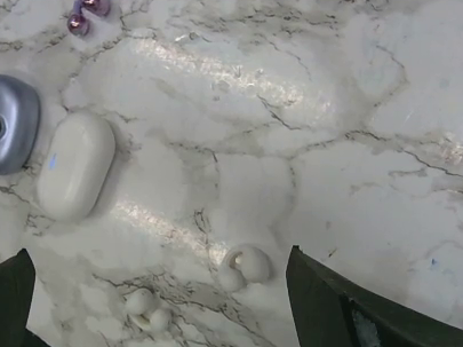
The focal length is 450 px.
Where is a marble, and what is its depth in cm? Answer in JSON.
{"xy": [322, 88], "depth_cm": 22.1}
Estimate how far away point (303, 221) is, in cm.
22.8
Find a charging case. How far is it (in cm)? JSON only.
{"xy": [76, 167], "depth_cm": 25.7}
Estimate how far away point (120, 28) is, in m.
0.265
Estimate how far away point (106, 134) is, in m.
0.259
